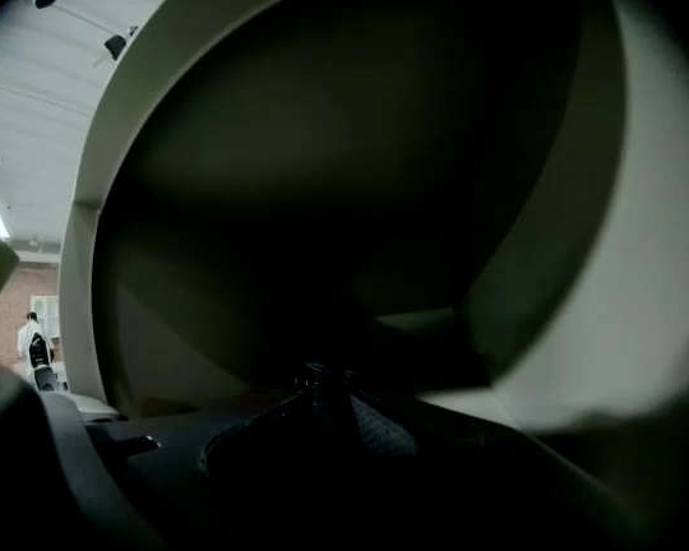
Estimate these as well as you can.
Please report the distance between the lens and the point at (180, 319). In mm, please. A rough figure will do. 144 mm.
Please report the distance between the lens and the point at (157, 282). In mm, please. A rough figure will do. 127 mm.
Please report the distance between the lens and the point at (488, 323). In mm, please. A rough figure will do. 188 mm.
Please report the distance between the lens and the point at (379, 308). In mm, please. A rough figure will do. 384 mm.
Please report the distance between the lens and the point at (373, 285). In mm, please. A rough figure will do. 391 mm.
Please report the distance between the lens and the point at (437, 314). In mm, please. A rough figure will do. 347 mm.
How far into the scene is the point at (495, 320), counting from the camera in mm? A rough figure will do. 168 mm.
